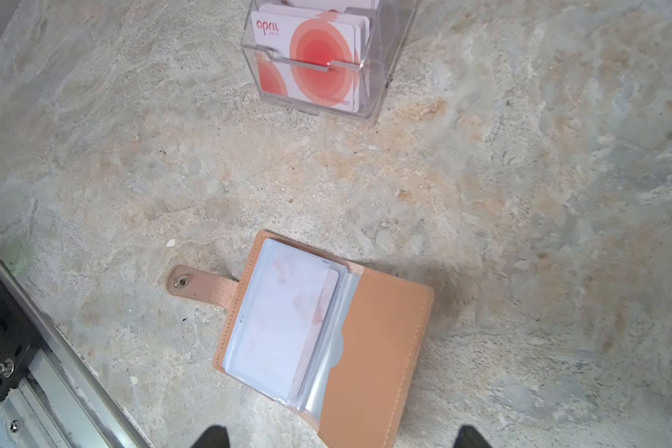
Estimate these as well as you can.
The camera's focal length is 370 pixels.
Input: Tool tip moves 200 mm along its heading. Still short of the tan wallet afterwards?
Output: No.
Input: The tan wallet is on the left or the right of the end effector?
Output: right
